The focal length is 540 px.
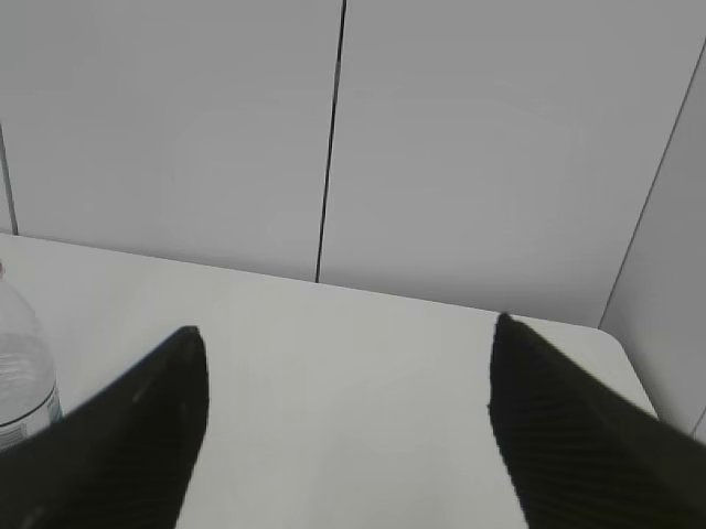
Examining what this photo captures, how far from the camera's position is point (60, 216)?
0.70 meters

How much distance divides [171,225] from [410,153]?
12.50 inches

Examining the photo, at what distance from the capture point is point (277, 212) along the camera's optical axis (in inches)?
26.52

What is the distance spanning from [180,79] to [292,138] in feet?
0.45

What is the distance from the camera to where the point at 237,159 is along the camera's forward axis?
0.64m

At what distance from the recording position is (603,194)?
629 millimetres

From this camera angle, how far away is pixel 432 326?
2.084 ft

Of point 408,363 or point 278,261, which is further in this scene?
point 278,261

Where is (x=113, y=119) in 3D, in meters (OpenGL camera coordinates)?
(-0.282, 0.146, -0.635)

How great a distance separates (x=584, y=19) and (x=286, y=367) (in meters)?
0.46

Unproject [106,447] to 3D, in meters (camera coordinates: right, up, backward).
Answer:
(-0.034, -0.028, -0.074)

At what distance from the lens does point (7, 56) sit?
1.996ft

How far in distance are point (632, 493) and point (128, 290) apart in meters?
0.64

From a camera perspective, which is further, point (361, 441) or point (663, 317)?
point (663, 317)

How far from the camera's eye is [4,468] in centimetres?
6.9

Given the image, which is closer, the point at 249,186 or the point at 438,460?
the point at 438,460

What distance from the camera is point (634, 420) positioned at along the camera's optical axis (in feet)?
0.26

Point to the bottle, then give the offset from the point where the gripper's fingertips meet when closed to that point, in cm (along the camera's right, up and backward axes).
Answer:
[22,376], offset (-19.5, -5.2, -20.0)
